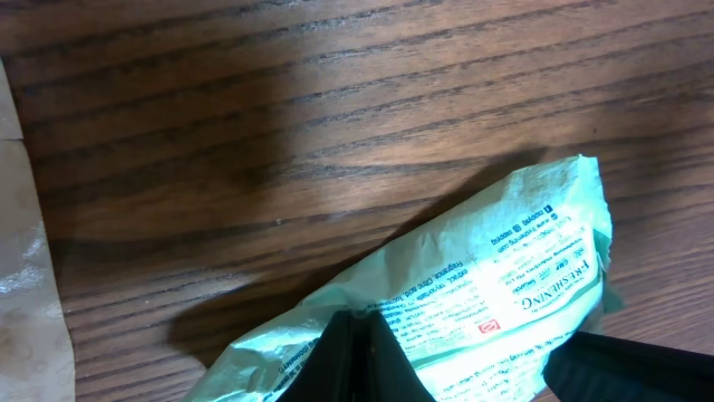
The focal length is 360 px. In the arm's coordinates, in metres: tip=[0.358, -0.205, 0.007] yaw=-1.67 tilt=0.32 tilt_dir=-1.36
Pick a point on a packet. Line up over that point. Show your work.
Packet: at (484, 285)
Where the gripper would land: (339, 297)
Error right in the image ≈ 0.032 m
Error up in the image ≈ 0.013 m
Image right, in the arm's axes = (cos(yaw), sin(yaw)) = (cos(-1.67), sin(-1.67)) = (-0.099, -0.995)
Image up, in the arm's axes = (-sin(yaw), cos(yaw)) = (0.995, -0.099)
Move = error right × image right + error up × image up = 0.032 × (-0.099, -0.995) + 0.013 × (0.995, -0.099) = (0.010, -0.033) m
Goal = tip + move = (0.358, -0.205) + (0.010, -0.033) = (0.368, -0.238) m
Distance to move = √(0.010² + (-0.033)²) = 0.034 m
Lined up before moving (within 0.02 m)? 0.034 ≥ 0.02, so no
